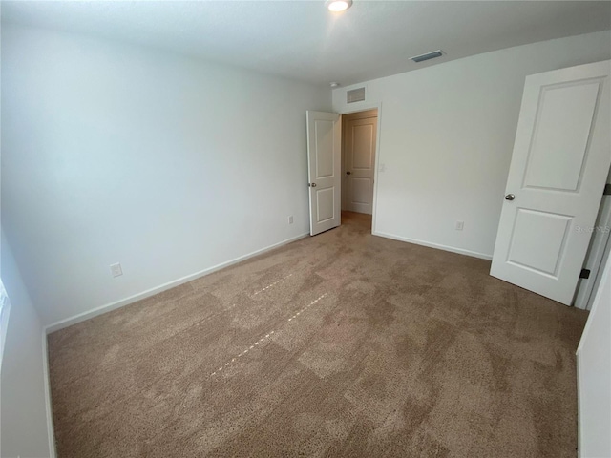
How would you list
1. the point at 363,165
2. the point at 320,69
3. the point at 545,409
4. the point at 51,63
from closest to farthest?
the point at 545,409
the point at 51,63
the point at 320,69
the point at 363,165

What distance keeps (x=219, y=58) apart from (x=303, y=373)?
296cm

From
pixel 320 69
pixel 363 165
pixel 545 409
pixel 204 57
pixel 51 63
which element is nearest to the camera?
pixel 545 409

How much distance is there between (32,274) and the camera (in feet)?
6.70

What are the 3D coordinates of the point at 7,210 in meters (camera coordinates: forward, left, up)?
(1.89, 2.17, 0.14)

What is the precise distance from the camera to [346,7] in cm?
174

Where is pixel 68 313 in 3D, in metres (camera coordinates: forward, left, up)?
(2.25, 2.05, -0.73)

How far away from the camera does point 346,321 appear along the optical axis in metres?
2.18

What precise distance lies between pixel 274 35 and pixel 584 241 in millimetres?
3089

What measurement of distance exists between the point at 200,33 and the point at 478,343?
10.4 ft

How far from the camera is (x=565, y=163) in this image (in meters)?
2.17

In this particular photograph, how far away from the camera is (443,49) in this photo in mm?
2586

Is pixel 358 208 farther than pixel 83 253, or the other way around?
pixel 358 208

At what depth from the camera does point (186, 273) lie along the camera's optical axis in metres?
2.92

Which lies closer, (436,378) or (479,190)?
(436,378)

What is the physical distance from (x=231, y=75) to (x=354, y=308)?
2.79m

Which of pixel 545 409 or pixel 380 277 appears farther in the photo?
pixel 380 277

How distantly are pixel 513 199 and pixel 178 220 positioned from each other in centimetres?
337

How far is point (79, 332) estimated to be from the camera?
2166 millimetres

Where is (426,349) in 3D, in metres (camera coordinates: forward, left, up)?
(1.86, -0.86, -0.86)

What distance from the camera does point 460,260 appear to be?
3.24 m

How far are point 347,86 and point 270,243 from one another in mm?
2661

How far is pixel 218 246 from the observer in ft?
10.3
